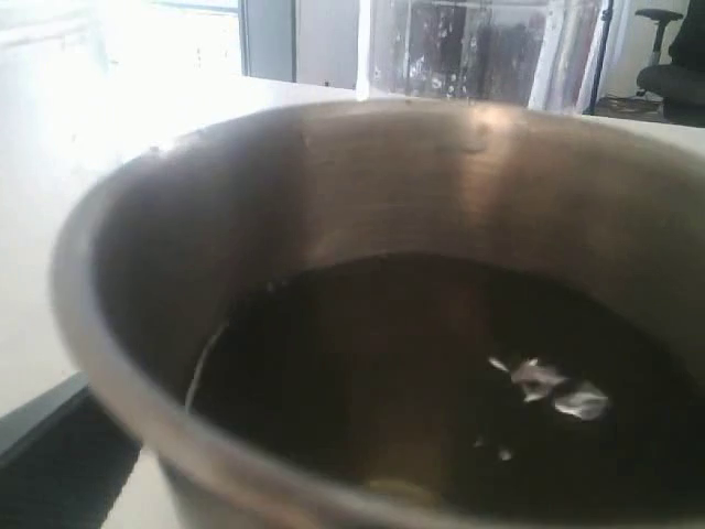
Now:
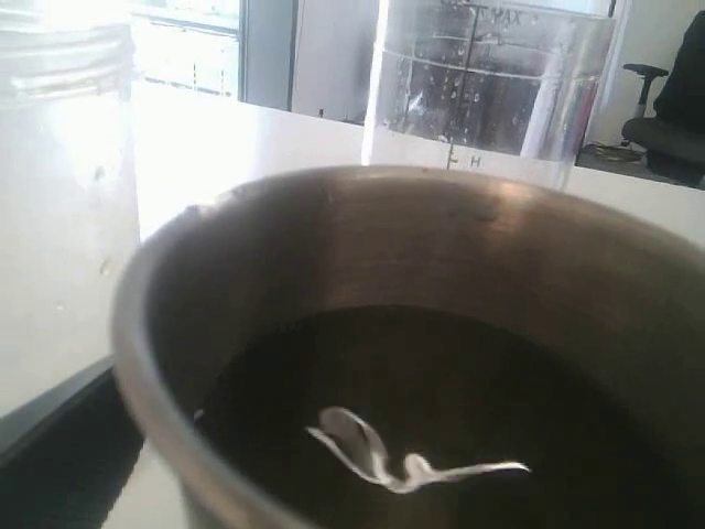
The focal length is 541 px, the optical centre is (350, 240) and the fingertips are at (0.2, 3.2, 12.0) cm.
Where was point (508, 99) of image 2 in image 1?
[506, 40]
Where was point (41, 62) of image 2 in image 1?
out of view
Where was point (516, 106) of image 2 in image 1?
[514, 46]
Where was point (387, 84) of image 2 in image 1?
[379, 33]
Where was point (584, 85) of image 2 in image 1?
[583, 14]
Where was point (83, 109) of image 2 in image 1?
[49, 64]
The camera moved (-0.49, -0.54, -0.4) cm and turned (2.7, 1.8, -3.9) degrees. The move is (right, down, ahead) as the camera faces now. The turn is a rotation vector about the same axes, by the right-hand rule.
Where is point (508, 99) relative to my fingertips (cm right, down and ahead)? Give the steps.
Same point in image 1: (506, 40)
Lens distortion: small
With the camera's turn undone = (506, 40) rotated by (-2.7, -1.8, 3.9) degrees = (498, 80)
Parallax in y = 80 - 99 = -19 px
Pixels from centre = 80 - 240 = -160 px
Depth = (focal length * move down - pixels from centre * move ahead) / parallax = (541 * (-0.54) - (-160) * (-0.4)) / (-19) = (-292.14 - 64) / (-19) = -356.14 / (-19) = 18.7 cm
Right of the camera = (x - centre x) * depth / focal length = (508 - 350) * 18.7 / 541 = 5.5 cm
Down from the camera = (y - centre y) * depth / focal length = (99 - 240) * 18.7 / 541 = -4.9 cm
From the fingertips = (right, down, depth) - fingertips = (5.5, -4.9, 18.7) - (0.2, 3.2, 12.0) = (5.3, -8.1, 6.7) cm
If I closed now, would that point be between the fingertips? no
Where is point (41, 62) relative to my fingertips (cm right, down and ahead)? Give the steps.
Same point in image 1: out of view, so can't triangulate
Estimated depth ≈ 10.7 cm
Right of the camera = (x - centre x) * depth / focal length = (41 - 350) * 10.7 / 541 = -6.1 cm
Down from the camera = (y - centre y) * depth / focal length = (62 - 240) * 10.7 / 541 = -3.5 cm
From the fingertips = (right, down, depth) - fingertips = (-6.1, -3.5, 10.7) - (0.2, 3.2, 12.0) = (-6.3, -6.7, -1.3) cm
If I closed now, would that point be between the fingertips? no
